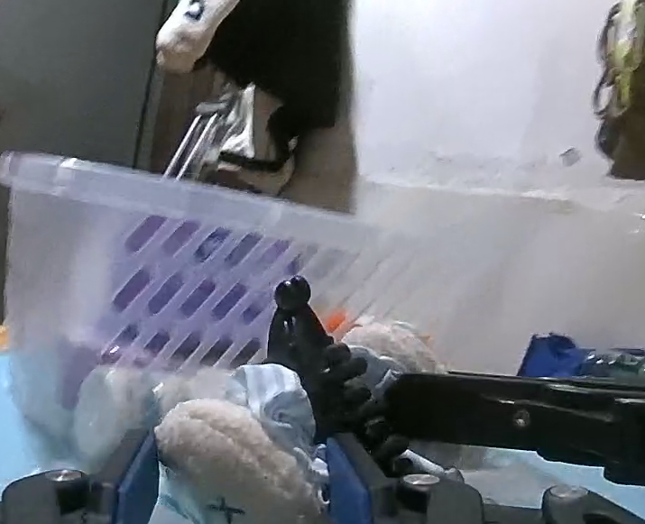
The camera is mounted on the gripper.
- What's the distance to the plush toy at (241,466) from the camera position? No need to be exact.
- Measured from the camera, the plush toy at (241,466) is 142 mm away.
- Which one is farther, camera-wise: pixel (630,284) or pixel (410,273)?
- Given pixel (630,284) and pixel (410,273), the farther one from the lens is pixel (410,273).
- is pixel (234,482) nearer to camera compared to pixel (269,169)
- Yes
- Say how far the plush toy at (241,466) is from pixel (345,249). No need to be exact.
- The 3D distance between the plush toy at (241,466) and pixel (345,249) comes to 190 mm.
